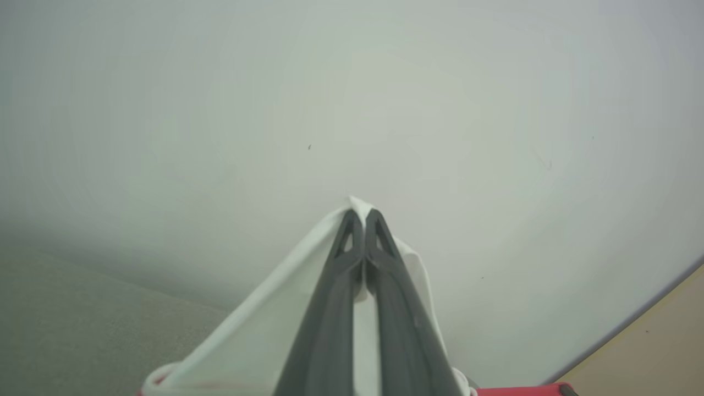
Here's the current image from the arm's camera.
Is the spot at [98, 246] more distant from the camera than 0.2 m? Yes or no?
yes
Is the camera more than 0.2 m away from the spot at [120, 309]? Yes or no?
yes
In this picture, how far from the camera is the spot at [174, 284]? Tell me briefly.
In this image, the depth of the spot at [174, 284] is roughly 0.516 m.
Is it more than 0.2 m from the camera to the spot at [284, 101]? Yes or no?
yes
